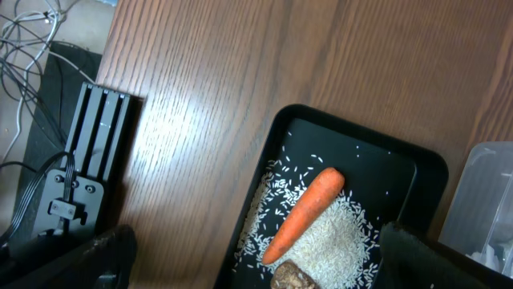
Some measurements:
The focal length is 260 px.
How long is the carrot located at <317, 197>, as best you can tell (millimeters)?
It measures roughly 134 millimeters.

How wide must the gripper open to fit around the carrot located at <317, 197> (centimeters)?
Something like 2.6 centimeters.

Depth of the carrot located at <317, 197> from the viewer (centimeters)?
The camera is 28.0 centimeters from the carrot located at <317, 197>.

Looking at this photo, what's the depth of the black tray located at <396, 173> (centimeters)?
It's about 29.8 centimeters away.

